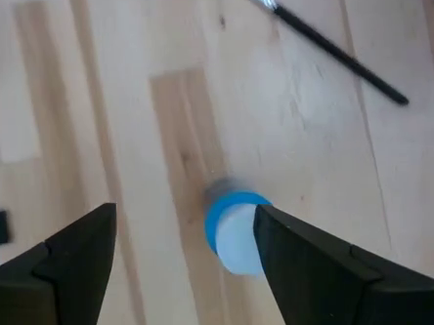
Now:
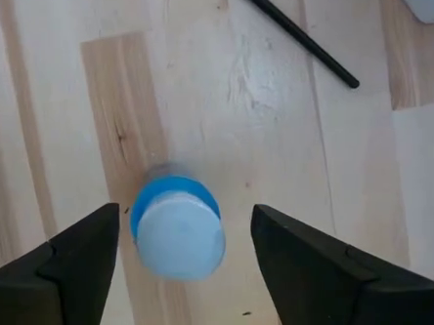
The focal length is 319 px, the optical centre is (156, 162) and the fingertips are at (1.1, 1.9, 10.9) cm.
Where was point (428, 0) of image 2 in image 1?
out of view
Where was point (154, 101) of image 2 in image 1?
[214, 125]
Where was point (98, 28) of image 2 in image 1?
[163, 64]
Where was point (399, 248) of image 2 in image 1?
out of view
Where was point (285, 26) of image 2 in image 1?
[333, 53]
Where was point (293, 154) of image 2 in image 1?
[346, 169]
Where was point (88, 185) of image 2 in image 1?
[157, 201]
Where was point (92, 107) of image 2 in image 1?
[159, 133]
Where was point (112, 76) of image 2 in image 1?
[177, 105]
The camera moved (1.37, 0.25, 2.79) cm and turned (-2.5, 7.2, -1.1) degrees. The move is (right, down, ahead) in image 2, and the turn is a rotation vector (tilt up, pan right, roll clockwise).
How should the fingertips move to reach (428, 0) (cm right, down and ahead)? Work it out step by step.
Same point in image 1: out of view, so can't triangulate
Depth ≈ 17.2 cm
Right of the camera ≈ 14.9 cm
Down from the camera ≈ -8.8 cm
Offset = (right, down, depth) − fingertips = (14.9, -8.8, 17.2) − (1.1, 1.9, 10.9) = (13.8, -10.7, 6.3) cm
If I closed now, would that point be between the fingertips? no
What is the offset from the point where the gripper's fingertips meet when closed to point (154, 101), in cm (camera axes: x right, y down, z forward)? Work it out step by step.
Same point in image 1: (214, 125)
Lens distortion: small
Corrected for the turn = (214, 125) rotated by (2.5, -7.2, 1.1) degrees = (174, 112)
Shift in x = 174 − 154 = 20 px
Pixels from centre = 174 − 156 = 18 px
Depth = (focal length × move right − pixels from centre × move ahead) / shift = (319 × 1.37 − 18 × 2.79) / 20 = (437.03 − 50.22) / 20 = 386.81 / 20 = 19.3 cm
Right of the camera = (x − centre x) × depth / focal length = (154 − 156) × 19.3 / 319 = -0.1 cm
Down from the camera = (y − centre y) × depth / focal length = (101 − 162) × 19.3 / 319 = -3.7 cm
Offset = (right, down, depth) − fingertips = (-0.1, -3.7, 19.3) − (1.1, 1.9, 10.9) = (-1.2, -5.6, 8.4) cm
If I closed now, would that point be between the fingertips? no
